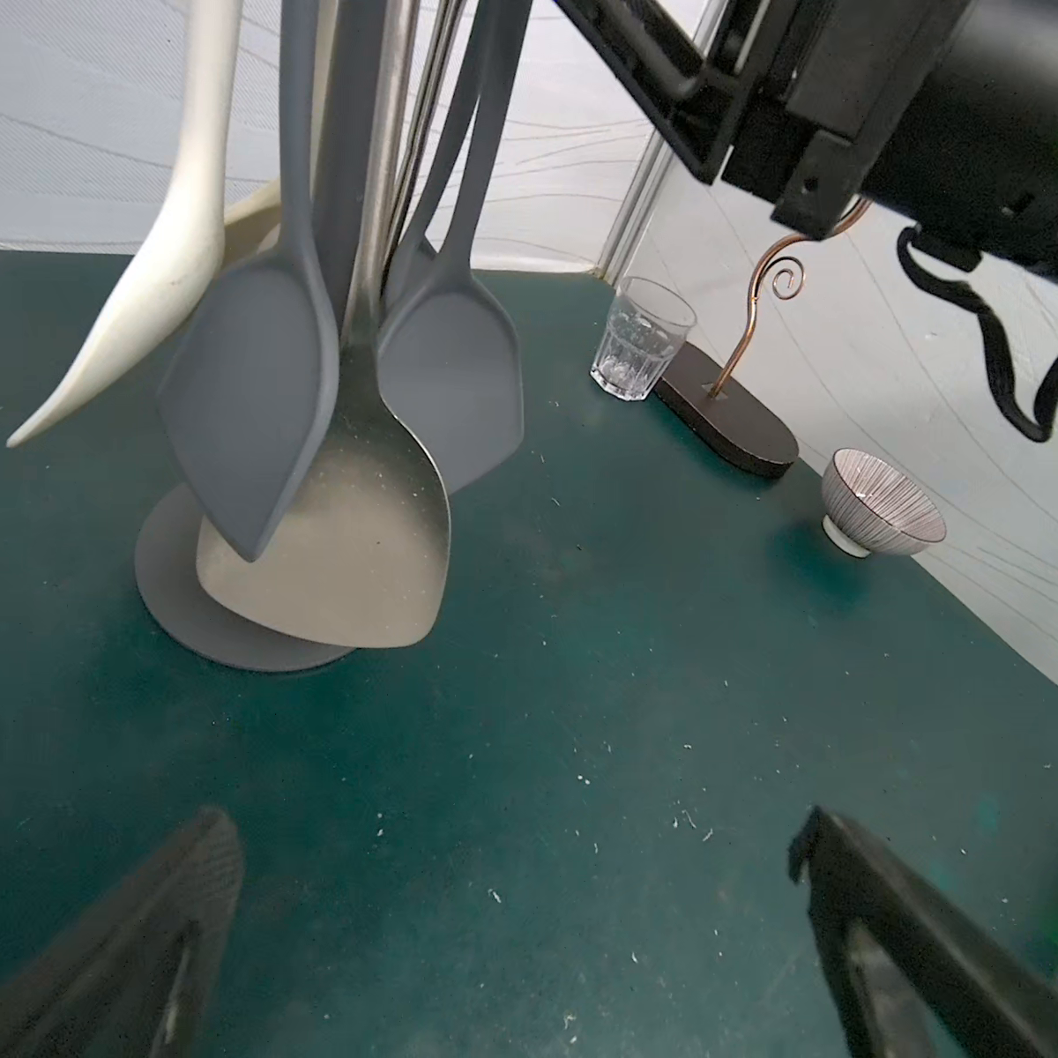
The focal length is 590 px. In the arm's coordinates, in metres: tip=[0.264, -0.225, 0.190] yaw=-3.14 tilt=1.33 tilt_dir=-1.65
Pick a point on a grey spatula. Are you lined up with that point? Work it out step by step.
Grey spatula: pixel (251, 376)
Spot straight below the gripper: (346, 1053)
Error right in the picture ≈ -0.089 m
Error up in the picture ≈ 0.148 m
Picture right, in the arm's axes = (cos(yaw), sin(yaw)) = (cos(-3.14), sin(-3.14)) = (-1.000, -0.002)
Picture up, in the arm's axes = (-sin(yaw), cos(yaw)) = (0.002, -1.000)
Move = error right × picture right + error up × picture up = -0.089 × (-1.000, -0.002) + 0.148 × (0.002, -1.000) = (0.089, -0.148) m
Goal = tip + move = (0.264, -0.225) + (0.089, -0.148) = (0.353, -0.373) m
Length of the move = √(0.089² + (-0.148)²) = 0.173 m
Lined up (within 0.02 m)? 0.173 ≥ 0.02, so no
